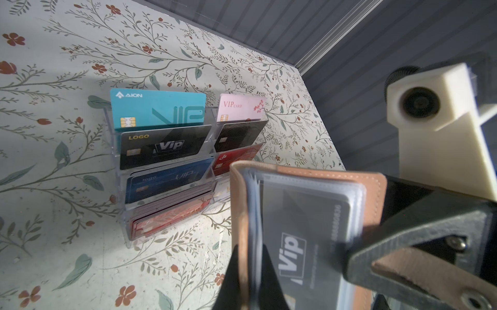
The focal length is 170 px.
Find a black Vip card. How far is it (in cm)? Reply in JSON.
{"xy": [147, 146], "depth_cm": 16.6}
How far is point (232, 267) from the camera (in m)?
0.076
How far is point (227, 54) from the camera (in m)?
0.444
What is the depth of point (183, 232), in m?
0.229
